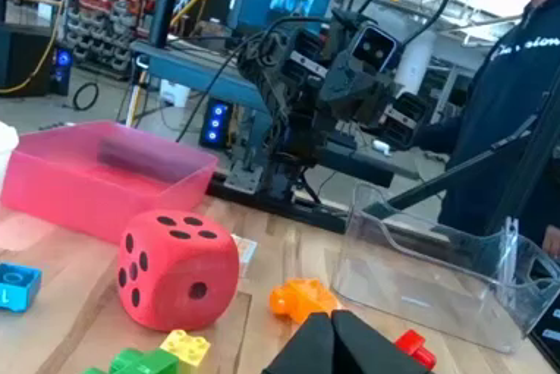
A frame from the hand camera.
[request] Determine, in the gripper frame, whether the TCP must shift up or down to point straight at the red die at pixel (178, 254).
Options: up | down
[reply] down
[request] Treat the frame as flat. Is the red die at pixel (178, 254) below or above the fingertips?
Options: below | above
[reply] above
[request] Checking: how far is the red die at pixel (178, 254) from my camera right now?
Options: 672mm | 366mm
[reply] 366mm
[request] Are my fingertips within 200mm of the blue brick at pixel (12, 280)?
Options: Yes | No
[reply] No
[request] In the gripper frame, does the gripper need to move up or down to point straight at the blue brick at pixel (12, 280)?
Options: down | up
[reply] down
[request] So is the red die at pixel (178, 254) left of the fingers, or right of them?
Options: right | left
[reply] left
